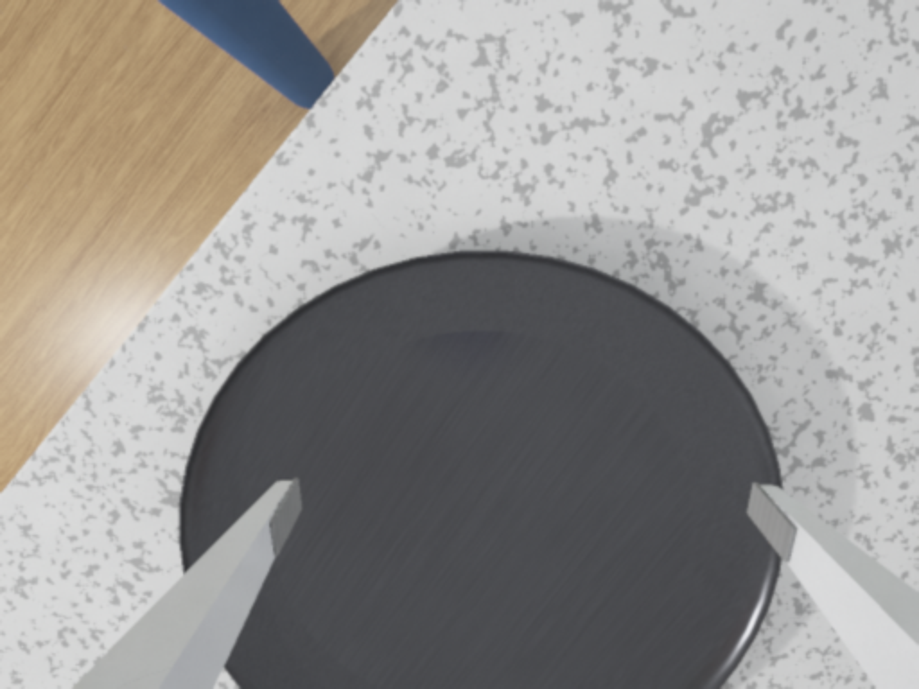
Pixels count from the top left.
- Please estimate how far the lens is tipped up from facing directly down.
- 12 degrees
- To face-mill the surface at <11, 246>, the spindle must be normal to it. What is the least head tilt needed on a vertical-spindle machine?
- 0 degrees
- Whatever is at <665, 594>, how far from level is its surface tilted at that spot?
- 1 degree
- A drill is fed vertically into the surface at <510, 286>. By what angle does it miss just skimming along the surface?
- 70 degrees
